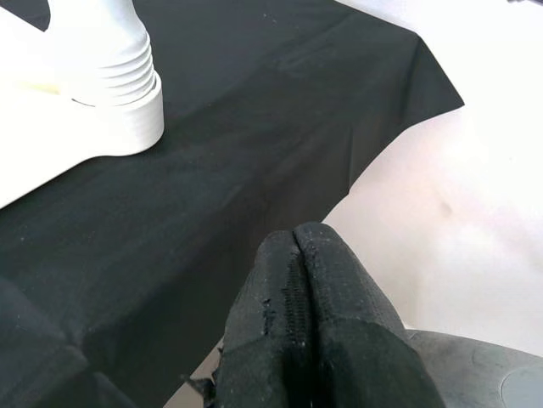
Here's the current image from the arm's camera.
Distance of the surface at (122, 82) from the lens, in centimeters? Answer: The camera is 17 cm from the surface at (122, 82).
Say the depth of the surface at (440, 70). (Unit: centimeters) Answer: It's roughly 41 cm from the lens.
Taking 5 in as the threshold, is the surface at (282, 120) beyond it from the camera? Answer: Yes.
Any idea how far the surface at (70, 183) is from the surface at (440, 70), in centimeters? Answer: They're about 41 cm apart.
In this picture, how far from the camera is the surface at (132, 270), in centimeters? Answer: About 16 cm from the camera.
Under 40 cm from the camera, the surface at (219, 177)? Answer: Yes.
